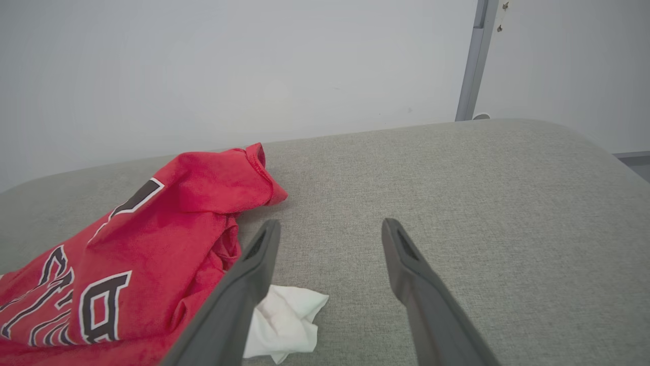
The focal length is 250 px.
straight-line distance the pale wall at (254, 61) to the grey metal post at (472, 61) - 17 in
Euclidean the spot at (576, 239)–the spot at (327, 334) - 9 in
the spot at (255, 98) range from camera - 21 in
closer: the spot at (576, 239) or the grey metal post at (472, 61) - the spot at (576, 239)
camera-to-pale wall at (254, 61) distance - 19 in
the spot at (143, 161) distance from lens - 18 in
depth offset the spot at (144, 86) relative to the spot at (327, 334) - 13 in
